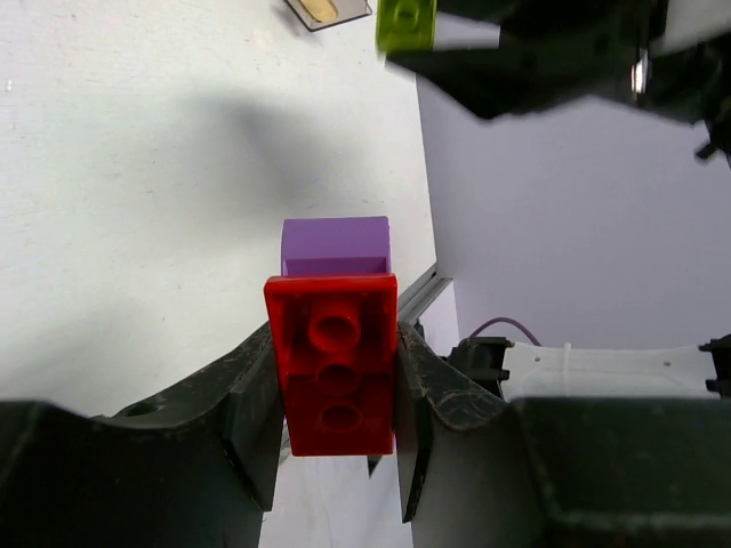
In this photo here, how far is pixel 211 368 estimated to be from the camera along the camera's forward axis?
98 millimetres

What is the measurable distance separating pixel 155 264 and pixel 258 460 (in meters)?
0.214

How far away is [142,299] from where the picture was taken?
270 millimetres

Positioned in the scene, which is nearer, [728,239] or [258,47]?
[258,47]

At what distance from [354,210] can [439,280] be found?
35.3 centimetres

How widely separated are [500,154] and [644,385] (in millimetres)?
418

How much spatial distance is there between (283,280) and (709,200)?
71.9 cm

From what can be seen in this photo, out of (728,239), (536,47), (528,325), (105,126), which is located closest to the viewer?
(536,47)

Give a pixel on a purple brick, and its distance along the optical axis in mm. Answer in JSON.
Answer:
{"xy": [335, 247], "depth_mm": 130}

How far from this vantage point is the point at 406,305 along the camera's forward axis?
654 millimetres

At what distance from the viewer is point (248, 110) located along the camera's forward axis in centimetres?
35.3

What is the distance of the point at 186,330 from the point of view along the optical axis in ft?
0.982

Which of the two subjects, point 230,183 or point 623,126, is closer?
point 230,183

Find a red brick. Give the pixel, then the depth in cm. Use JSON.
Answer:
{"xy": [334, 371], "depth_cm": 12.4}

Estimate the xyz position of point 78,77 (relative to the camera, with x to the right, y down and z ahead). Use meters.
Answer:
(-0.148, -0.107, 0.235)

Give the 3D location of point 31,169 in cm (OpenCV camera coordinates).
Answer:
(-15.8, -5.3, 21.5)

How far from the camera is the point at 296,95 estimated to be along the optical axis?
0.409 metres

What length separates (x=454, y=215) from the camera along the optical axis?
77.6cm

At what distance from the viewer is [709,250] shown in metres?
0.629
